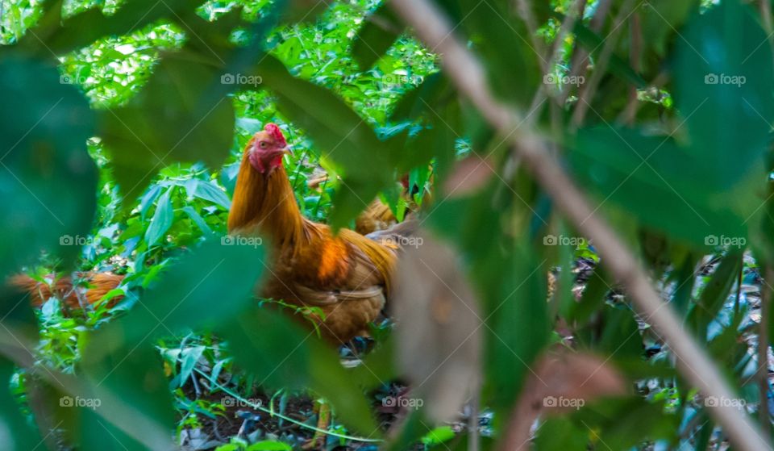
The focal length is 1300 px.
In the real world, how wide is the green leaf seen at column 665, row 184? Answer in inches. Something like 1.9 inches.
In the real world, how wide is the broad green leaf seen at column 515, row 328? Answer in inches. Something like 1.6 inches.
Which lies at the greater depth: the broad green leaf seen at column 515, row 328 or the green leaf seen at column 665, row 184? The broad green leaf is the farther one.
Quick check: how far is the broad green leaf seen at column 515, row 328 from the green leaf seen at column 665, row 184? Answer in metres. Estimated: 0.176 metres.
